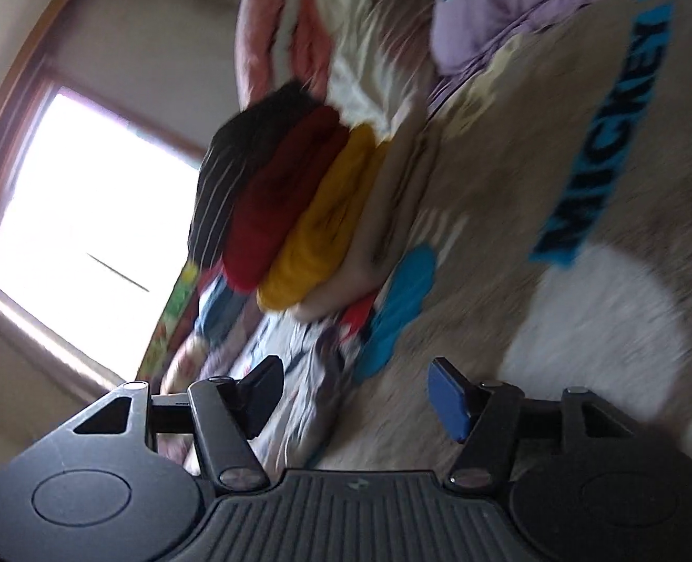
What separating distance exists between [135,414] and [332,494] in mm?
50

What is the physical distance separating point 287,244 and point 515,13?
1.021ft

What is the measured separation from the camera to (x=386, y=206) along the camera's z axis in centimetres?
33.4

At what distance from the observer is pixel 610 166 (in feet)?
0.423

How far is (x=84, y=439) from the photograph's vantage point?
0.185 feet

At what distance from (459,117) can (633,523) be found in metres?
0.392

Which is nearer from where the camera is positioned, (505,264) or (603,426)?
(603,426)

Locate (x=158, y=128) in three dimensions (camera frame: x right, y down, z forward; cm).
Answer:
(-91.7, -73.5, 164.5)

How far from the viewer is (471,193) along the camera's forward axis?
251 millimetres

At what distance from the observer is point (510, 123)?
0.243 metres

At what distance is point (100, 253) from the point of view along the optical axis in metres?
1.789

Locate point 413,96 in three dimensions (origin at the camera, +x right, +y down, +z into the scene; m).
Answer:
(0.087, -0.239, 0.463)

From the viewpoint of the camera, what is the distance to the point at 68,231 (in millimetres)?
1736

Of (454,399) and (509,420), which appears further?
(454,399)

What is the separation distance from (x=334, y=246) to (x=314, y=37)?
557 mm

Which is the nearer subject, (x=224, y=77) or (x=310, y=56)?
(x=310, y=56)

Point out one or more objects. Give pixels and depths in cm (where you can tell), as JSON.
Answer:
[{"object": "fuzzy beige blanket", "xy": [493, 212], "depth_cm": 21.1}, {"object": "bright window", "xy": [87, 212]}, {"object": "plain beige wall", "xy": [141, 39], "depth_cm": 153.1}]

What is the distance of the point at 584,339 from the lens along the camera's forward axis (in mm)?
108
